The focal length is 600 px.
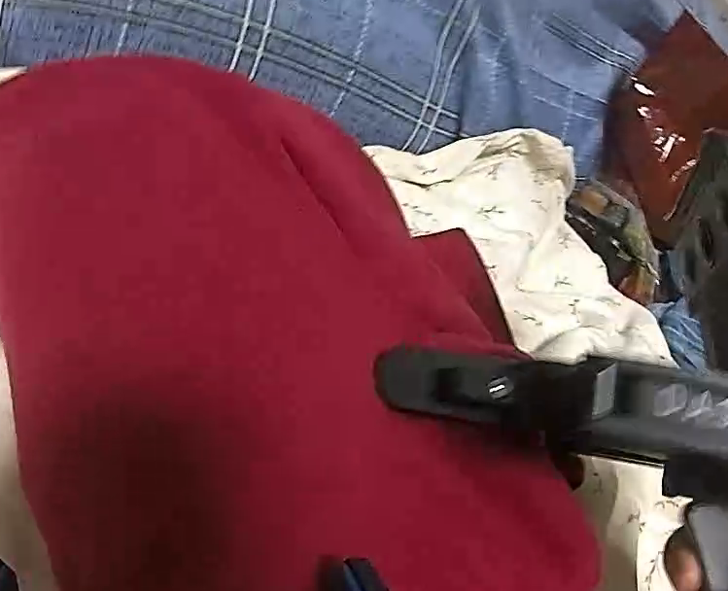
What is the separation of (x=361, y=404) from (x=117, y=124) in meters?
0.119

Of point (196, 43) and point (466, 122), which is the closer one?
point (196, 43)

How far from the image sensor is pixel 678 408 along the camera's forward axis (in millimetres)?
116

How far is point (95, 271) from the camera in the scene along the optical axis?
148 millimetres

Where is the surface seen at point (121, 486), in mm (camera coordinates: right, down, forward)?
(-52, 42, 119)

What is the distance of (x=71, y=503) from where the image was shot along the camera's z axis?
0.383 ft

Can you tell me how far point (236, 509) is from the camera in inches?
4.82

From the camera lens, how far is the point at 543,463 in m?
0.168

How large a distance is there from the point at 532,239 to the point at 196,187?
0.332 metres

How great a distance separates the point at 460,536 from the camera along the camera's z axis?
0.149 metres

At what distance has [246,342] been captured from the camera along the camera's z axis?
14.8 centimetres

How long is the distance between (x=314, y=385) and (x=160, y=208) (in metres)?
0.067

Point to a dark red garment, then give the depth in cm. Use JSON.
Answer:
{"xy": [224, 399], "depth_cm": 13.6}

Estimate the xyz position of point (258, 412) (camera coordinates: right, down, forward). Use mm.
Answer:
(-25, 28, 138)

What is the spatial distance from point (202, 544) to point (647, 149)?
60.0 cm

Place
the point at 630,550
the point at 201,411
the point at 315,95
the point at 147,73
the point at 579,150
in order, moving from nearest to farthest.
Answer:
the point at 201,411 → the point at 147,73 → the point at 630,550 → the point at 315,95 → the point at 579,150

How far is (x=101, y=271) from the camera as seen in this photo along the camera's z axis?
5.82 inches

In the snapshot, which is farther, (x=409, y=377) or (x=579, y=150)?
(x=579, y=150)
